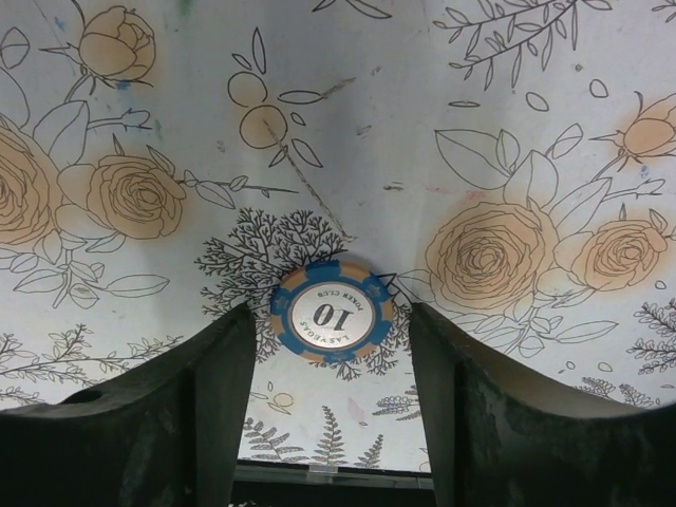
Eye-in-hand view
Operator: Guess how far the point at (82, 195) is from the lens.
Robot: around 5.1 in
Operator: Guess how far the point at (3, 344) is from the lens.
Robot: around 6.1 in
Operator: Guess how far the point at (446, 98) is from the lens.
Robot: around 4.6 in
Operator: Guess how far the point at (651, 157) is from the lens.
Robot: around 5.0 in
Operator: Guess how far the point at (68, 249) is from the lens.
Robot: around 5.4 in
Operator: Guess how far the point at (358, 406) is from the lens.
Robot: around 6.8 in
